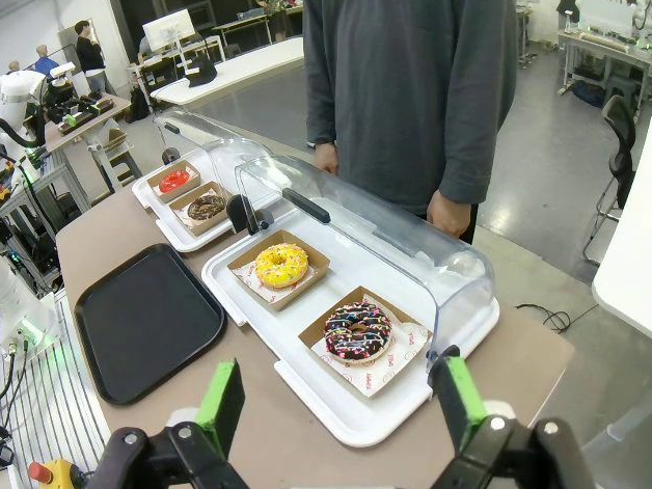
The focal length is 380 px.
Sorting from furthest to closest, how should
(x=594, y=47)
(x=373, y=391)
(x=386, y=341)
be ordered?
(x=594, y=47) > (x=386, y=341) > (x=373, y=391)

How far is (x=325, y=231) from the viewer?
73.2cm

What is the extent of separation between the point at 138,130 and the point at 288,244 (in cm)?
436.7

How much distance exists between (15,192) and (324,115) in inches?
75.73

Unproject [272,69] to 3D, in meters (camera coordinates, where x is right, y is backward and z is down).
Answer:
(-0.285, -1.840, -0.938)

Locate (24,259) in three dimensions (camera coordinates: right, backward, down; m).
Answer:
(-1.834, -1.751, 0.078)

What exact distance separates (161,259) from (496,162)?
2.334 metres

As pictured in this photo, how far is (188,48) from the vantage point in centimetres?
372.2

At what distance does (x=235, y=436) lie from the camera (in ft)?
1.474

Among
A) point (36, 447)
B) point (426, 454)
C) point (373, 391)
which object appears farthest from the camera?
point (36, 447)

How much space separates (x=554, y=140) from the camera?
251.3 centimetres

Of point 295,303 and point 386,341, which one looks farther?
point 295,303

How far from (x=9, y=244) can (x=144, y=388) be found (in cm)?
199.2

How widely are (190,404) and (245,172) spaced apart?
14.66 inches

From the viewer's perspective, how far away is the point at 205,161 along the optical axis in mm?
1049

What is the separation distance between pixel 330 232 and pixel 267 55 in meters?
1.858

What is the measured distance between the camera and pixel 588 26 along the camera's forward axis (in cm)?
252.7

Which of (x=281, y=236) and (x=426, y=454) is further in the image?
(x=281, y=236)

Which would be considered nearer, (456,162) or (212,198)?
(456,162)

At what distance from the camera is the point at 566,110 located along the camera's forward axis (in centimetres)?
290.5

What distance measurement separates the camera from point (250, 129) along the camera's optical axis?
337.3 cm

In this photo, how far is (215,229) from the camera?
2.533 feet

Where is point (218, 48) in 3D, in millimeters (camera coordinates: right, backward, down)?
(-1362, -4182, -2498)
